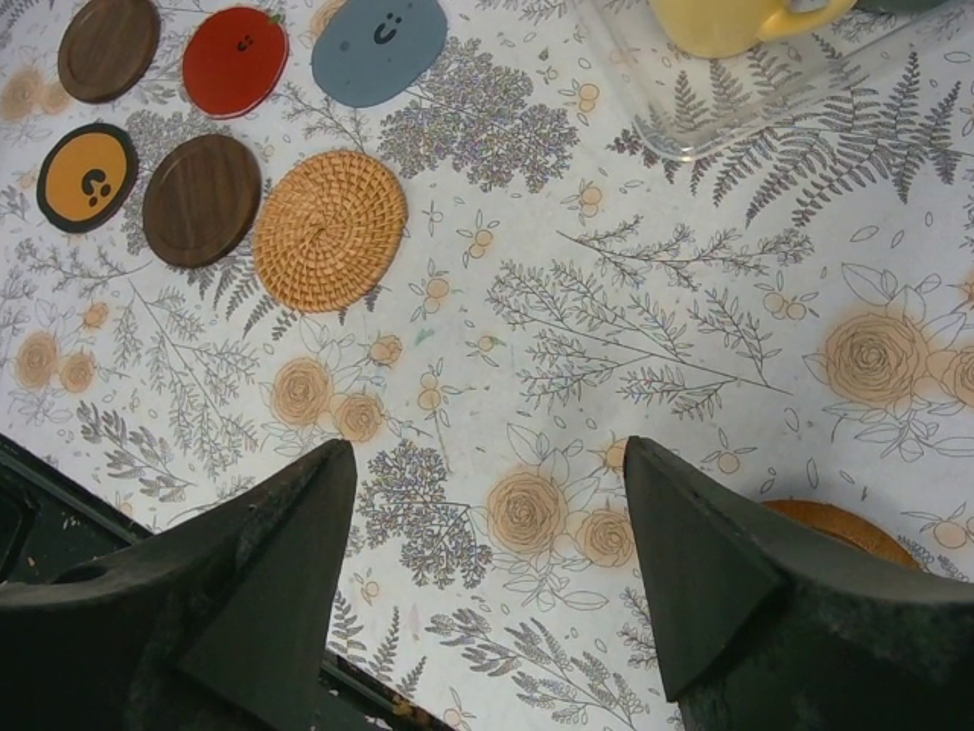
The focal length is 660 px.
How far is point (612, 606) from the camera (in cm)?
30.1
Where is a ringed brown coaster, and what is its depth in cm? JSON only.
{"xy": [331, 227], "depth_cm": 38.0}
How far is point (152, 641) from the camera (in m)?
0.06
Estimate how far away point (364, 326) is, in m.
0.37
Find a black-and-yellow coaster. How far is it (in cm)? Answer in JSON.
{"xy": [93, 166], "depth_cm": 45.9}
